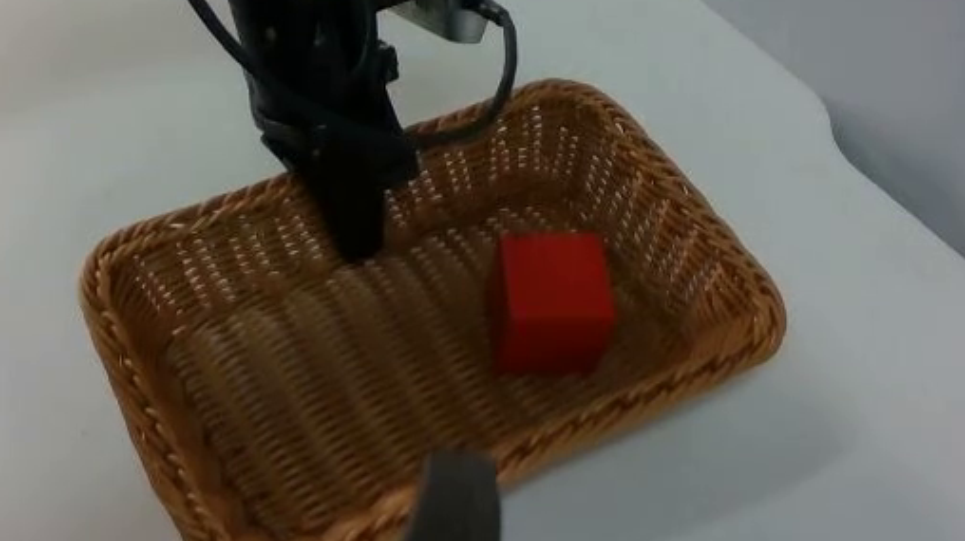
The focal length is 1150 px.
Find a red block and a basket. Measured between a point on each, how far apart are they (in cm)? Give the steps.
Red block: pixel (549, 283), depth ≈ 55.4 cm
Basket: pixel (287, 378), depth ≈ 57.2 cm
Difference across the image ≈ 13.6 cm
Depth difference = 57.2 - 55.4 = 1.8 cm
Distance = √(difference across the image² + depth difference²) = √(13.6² + 1.8²) = 13.7 cm
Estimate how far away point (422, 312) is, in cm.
60.7
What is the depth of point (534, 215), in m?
0.662
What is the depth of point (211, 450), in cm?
54.1
